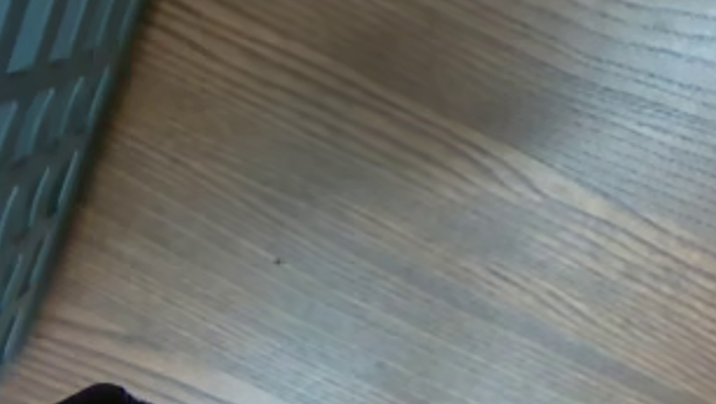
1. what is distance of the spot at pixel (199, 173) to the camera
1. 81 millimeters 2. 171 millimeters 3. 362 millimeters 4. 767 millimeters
3
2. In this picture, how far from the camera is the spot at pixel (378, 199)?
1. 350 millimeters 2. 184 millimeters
1
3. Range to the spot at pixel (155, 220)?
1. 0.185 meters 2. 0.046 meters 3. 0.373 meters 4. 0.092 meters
3
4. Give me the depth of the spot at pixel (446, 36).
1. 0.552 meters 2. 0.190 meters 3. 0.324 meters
3
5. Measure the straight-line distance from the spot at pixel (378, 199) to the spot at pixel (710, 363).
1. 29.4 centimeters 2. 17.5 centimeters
2
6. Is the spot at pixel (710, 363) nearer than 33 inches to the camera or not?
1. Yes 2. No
1
